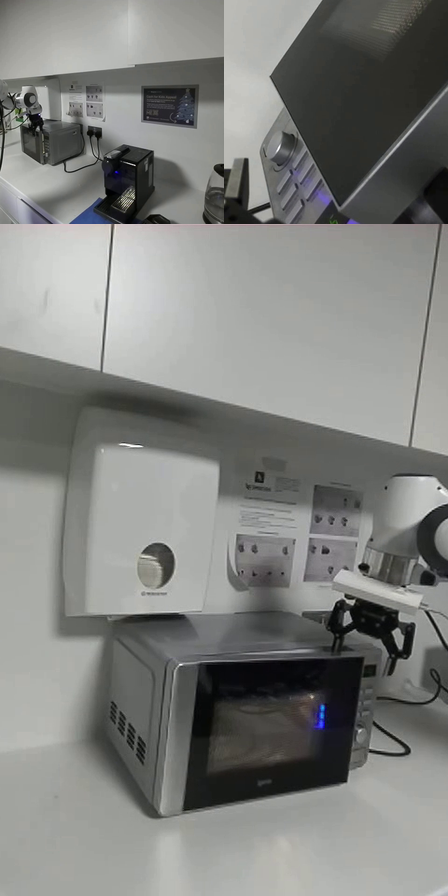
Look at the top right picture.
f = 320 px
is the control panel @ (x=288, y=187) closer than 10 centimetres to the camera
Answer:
No.
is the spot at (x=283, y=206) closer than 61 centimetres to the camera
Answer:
Yes.
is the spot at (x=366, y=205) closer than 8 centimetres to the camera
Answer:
No.
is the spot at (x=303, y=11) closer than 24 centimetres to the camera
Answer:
No.
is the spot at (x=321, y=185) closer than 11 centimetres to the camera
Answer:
No.
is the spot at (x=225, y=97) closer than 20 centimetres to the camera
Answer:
No.
